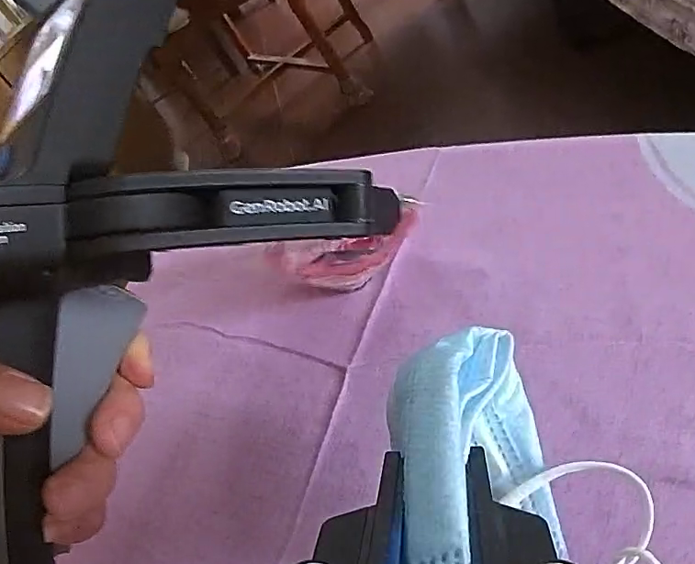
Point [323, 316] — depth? 260 millimetres
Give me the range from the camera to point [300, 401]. 236 millimetres
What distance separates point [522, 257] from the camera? 223 millimetres
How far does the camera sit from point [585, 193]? 227 millimetres
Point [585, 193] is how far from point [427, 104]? 1092 millimetres
